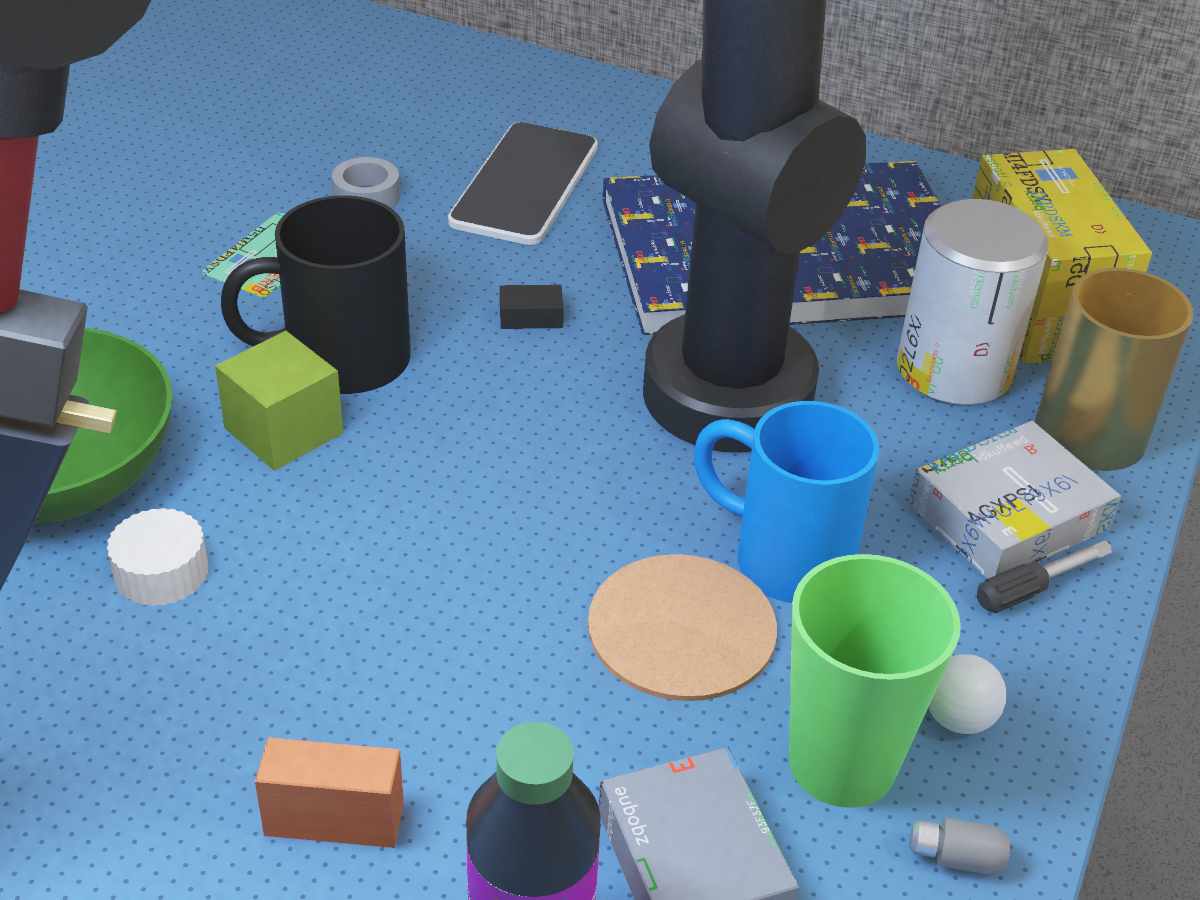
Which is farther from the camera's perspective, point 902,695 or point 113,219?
point 113,219

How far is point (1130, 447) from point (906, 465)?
0.133 metres

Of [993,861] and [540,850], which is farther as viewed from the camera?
[993,861]

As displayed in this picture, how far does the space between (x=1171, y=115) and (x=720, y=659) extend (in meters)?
0.643

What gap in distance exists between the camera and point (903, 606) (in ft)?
2.534

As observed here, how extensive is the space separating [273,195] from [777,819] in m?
0.613

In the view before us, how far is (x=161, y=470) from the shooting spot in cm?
94.9

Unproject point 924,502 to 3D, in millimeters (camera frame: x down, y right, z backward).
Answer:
(30, 187, -938)

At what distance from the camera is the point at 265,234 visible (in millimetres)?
1128

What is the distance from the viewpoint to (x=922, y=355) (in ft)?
3.303

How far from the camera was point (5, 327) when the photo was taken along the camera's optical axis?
0.583m

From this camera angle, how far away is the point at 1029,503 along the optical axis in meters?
0.916

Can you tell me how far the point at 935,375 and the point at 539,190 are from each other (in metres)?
0.329

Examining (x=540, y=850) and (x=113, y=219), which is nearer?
(x=540, y=850)

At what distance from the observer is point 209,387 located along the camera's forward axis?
100.6cm

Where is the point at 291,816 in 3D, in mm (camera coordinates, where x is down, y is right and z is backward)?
(169, -143, -753)

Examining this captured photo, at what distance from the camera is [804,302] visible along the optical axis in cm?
106.7

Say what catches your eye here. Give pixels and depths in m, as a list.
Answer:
- mug (788, 503): 0.844 m
